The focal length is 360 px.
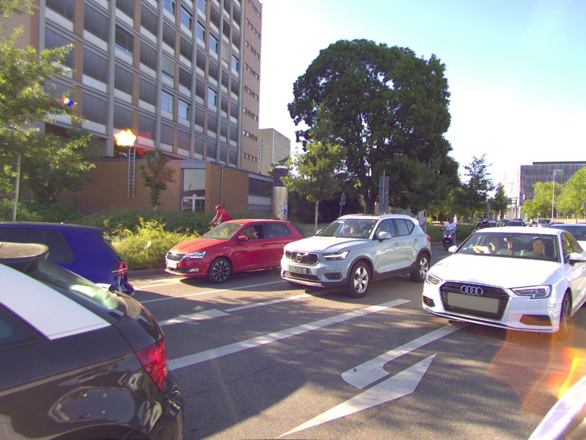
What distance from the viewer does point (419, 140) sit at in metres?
34.8

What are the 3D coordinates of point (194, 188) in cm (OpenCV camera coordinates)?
(-814, -248, 2980)

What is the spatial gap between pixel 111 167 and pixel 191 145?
57.8 ft

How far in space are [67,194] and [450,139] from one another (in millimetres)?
33413

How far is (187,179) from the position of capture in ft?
94.1

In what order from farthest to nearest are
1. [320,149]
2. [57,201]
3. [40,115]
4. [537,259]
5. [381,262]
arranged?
1. [57,201]
2. [320,149]
3. [40,115]
4. [381,262]
5. [537,259]

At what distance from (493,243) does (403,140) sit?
1041 inches

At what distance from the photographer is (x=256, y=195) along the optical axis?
35.2 m

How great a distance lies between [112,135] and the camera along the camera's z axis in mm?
33126

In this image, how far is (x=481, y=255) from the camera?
5532 millimetres

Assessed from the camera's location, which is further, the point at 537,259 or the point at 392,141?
the point at 392,141

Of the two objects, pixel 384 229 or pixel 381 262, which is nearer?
pixel 381 262

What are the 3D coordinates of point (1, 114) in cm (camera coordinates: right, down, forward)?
(-635, -220, 770)

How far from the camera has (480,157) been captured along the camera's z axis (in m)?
33.1

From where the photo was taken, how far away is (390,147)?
33.9m

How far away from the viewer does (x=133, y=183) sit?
91.9ft

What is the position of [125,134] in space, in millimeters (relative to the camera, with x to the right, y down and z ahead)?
(-16312, -8052, 34936)

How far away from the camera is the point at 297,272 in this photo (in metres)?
7.51

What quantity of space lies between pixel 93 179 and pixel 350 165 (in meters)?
21.7

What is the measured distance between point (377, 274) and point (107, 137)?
105ft

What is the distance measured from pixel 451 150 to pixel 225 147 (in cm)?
3214

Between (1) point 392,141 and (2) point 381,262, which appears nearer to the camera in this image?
(2) point 381,262

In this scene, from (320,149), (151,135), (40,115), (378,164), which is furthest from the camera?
(151,135)
